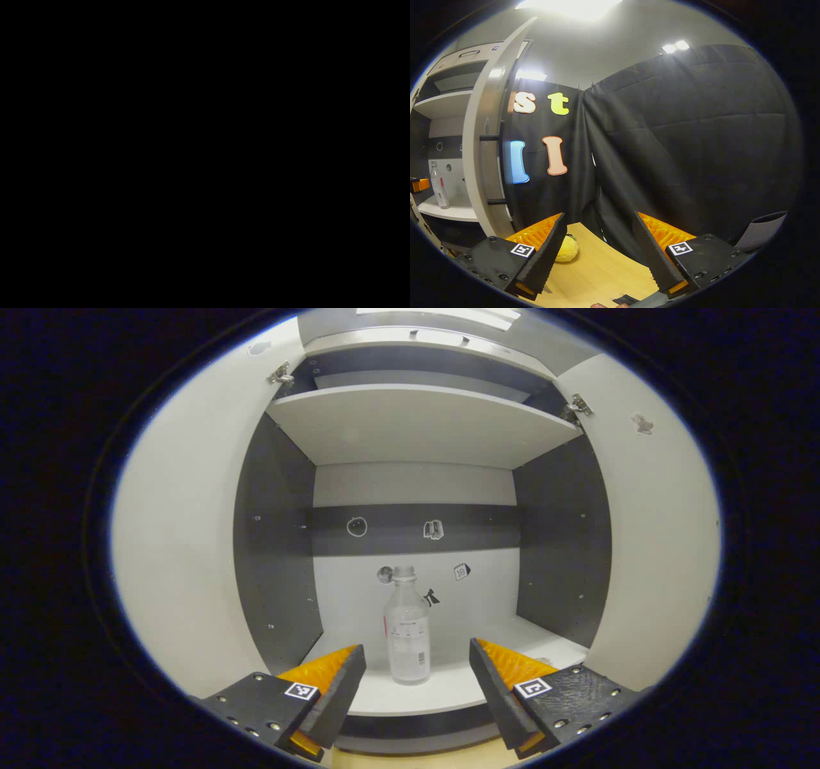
How far back from the lens is the yellow ball @ (566, 249)? -> 44.6 cm
Has the point at (537, 194) got more than 30 cm of space between it and the camera? Write 1 for yes and 0 for no. -> 1
What's the distance from my viewpoint to the point at (602, 235)? -> 106.1 cm
the depth at the point at (633, 76)? -> 85.4 cm
Would you say the point at (582, 223) lies more than 200 cm from where the camera is? Write 1 for yes and 0 for no. -> 0
How far is the point at (602, 235) away from the point at (582, 223)? -> 27.0 cm
In this picture, how far from the camera is the point at (526, 105)? -> 79.4 cm
